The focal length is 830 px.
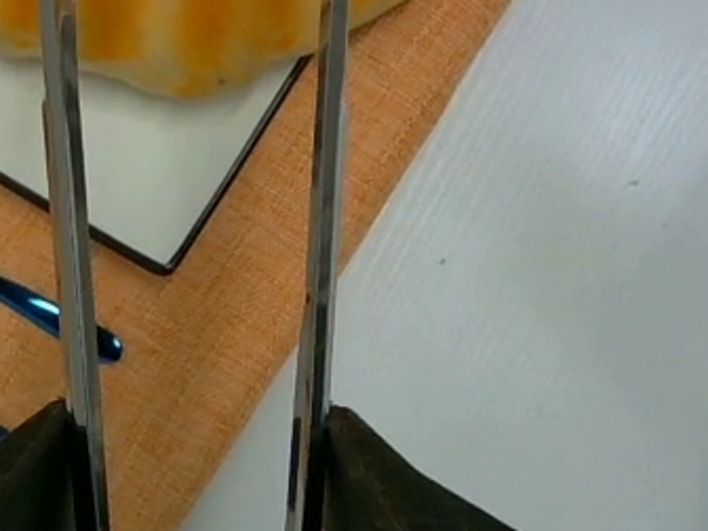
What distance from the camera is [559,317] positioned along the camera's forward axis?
1.045ft

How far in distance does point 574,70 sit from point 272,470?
0.593 ft

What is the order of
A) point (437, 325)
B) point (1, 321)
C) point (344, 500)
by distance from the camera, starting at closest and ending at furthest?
point (344, 500)
point (1, 321)
point (437, 325)

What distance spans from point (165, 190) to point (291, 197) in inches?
1.69

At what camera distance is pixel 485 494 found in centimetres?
31.6

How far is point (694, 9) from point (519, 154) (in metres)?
0.08

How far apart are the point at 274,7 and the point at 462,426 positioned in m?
0.16

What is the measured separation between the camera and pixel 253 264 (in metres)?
0.28

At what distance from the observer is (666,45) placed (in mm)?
321

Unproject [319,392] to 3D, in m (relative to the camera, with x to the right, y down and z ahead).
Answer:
(-0.013, 0.046, 0.299)

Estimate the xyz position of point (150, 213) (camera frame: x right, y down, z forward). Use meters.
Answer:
(-0.068, -0.017, 0.273)

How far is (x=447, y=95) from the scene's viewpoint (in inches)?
11.47

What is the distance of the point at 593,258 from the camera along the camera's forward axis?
32.0 cm

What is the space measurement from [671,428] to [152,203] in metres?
0.21

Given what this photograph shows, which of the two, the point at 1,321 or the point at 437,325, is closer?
the point at 1,321

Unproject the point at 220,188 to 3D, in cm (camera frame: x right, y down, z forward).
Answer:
(-4.6, -2.6, 27.9)

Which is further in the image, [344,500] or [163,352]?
[163,352]

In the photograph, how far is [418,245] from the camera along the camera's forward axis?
1.001ft

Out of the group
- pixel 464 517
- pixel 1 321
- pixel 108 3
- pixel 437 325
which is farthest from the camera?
pixel 437 325

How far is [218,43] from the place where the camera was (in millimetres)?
243

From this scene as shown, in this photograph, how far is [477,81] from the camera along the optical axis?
1.007 ft

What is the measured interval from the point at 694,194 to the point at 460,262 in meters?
0.09
